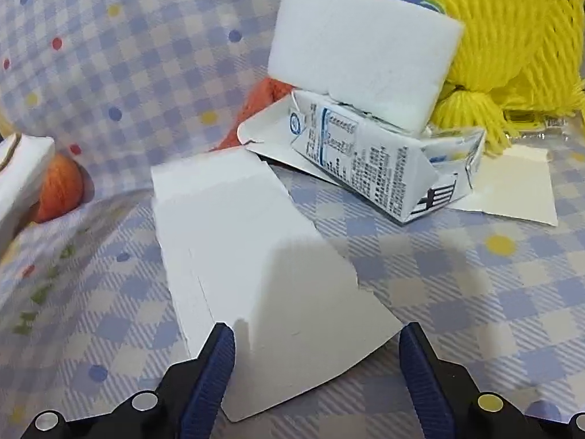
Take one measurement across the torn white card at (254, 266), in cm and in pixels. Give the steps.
True size ≈ 7.7 cm
Edges: (175, 313), (317, 230)
Size in the image = sqrt((317 - 175)^2 + (313 - 230)^2) = 164 px
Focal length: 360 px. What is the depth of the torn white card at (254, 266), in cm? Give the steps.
Depth = focal length * true size / size in the image = 360 * 7.7 / 164 = 16.9 cm
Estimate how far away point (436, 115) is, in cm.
20.7
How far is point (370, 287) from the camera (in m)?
0.15
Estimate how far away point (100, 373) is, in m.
0.12
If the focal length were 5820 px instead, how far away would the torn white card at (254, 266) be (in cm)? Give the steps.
Depth = focal length * true size / size in the image = 5820 * 7.7 / 164 = 273.3 cm
